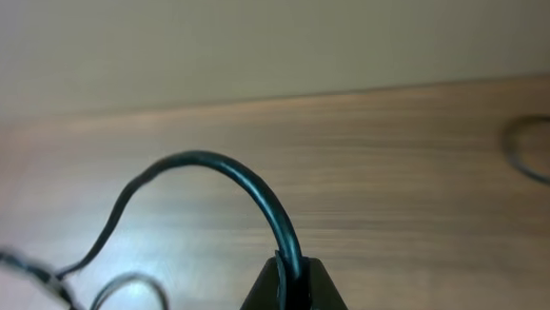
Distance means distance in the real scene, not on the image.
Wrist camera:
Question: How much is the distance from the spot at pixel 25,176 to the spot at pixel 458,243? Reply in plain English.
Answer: The 3D distance between the spot at pixel 25,176 and the spot at pixel 458,243 comes to 28.3 inches.

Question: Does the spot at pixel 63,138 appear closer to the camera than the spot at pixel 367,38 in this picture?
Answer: no

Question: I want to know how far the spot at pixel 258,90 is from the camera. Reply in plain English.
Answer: Seen from the camera, the spot at pixel 258,90 lies at a depth of 23.3 inches.

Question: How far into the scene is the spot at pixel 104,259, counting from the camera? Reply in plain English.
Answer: The distance from the camera to the spot at pixel 104,259 comes out to 20.2 inches.

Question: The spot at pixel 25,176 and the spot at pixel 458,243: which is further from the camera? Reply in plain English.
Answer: Ranking the spot at pixel 25,176 and the spot at pixel 458,243 by depth, the farther comes out as the spot at pixel 25,176.

